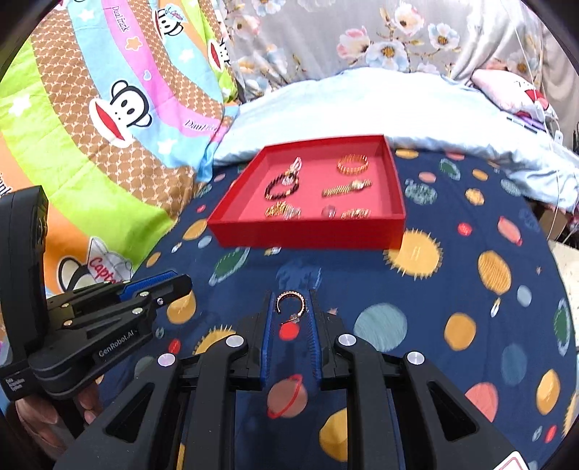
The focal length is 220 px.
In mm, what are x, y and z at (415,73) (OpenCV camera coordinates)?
(620, -848, 743)

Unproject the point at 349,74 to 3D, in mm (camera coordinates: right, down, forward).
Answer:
(290, -842, 857)

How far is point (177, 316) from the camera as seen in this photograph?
0.811 feet

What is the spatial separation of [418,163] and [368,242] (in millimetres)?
232

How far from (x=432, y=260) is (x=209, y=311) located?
0.261 metres

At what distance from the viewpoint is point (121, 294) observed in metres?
0.139

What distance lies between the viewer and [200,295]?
0.263 meters

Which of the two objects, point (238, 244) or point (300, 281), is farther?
point (238, 244)

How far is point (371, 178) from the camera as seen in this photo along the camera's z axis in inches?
13.42

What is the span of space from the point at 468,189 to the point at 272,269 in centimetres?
32.9

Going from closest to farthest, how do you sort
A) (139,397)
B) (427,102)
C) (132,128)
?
(139,397)
(132,128)
(427,102)

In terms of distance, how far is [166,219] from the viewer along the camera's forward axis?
0.415 metres

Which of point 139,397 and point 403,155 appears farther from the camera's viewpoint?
point 403,155

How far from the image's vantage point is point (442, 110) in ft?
1.516

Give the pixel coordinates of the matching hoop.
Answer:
(291, 306)

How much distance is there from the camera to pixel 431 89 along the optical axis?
0.647 meters

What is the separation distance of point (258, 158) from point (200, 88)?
0.527 meters

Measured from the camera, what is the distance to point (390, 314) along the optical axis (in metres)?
0.189
